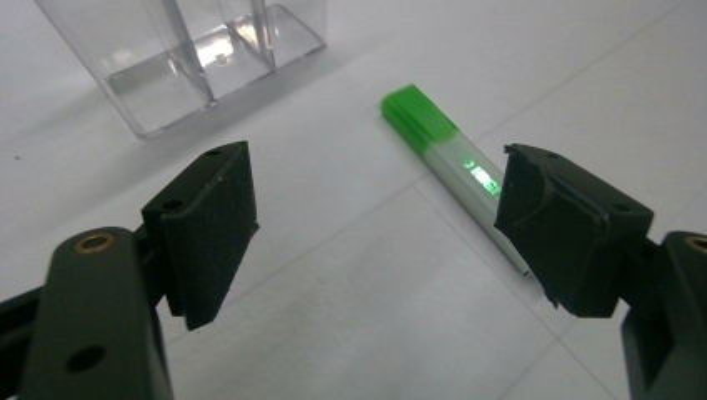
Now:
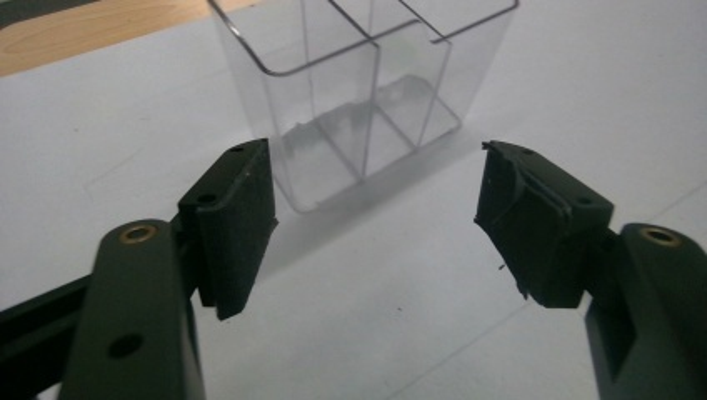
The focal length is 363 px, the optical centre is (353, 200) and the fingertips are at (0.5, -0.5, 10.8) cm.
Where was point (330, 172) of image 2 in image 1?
[180, 98]
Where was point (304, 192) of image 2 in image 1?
[148, 119]
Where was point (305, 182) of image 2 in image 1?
[151, 110]
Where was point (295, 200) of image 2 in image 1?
[139, 128]
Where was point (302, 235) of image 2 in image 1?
[145, 161]
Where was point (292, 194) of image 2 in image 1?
[135, 122]
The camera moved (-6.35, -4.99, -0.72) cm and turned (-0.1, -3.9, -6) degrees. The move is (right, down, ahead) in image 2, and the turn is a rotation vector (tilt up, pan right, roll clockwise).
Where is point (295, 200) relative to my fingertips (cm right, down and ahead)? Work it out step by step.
In image 1: (139, 128)
Lens distortion: small
With the camera's turn undone = (139, 128) rotated by (0.1, 3.9, 6) degrees = (179, 110)
Shift in x = 179 - 295 = -116 px
Pixels from centre = 179 - 353 = -174 px
Depth = (focal length · move right - pixels from centre · move ahead) / shift = (363 · (-6.35) - (-174) · (-0.72)) / (-116) = (-2305.05 - 125.28) / (-116) = -2430.33 / (-116) = 21.0 cm
Right of the camera = (x - centre x) · depth / focal length = (295 - 353) · 21.0 / 363 = -3.4 cm
Down from the camera = (y - centre y) · depth / focal length = (200 - 200) · 21.0 / 363 = 0.0 cm
Offset = (right, down, depth) - fingertips = (-3.4, 0.0, 21.0) - (0.5, -0.5, 10.8) = (-3.9, 0.5, 10.2) cm
Would the fingertips close on that exact spot? no
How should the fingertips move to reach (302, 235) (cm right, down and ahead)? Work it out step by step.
In image 1: (145, 161)
Lens distortion: small
With the camera's turn undone = (145, 161) rotated by (0.1, 3.9, 6) degrees = (182, 142)
Shift in x = 182 - 302 = -120 px
Pixels from centre = 182 - 353 = -171 px
Depth = (focal length · move right - pixels from centre · move ahead) / shift = (363 · (-6.35) - (-171) · (-0.72)) / (-120) = (-2305.05 - 123.12) / (-120) = -2428.17 / (-120) = 20.2 cm
Right of the camera = (x - centre x) · depth / focal length = (302 - 353) · 20.2 / 363 = -2.8 cm
Down from the camera = (y - centre y) · depth / focal length = (235 - 200) · 20.2 / 363 = 1.9 cm
Offset = (right, down, depth) - fingertips = (-2.8, 1.9, 20.2) - (0.5, -0.5, 10.8) = (-3.3, 2.4, 9.4) cm
Would the fingertips close on that exact spot? no
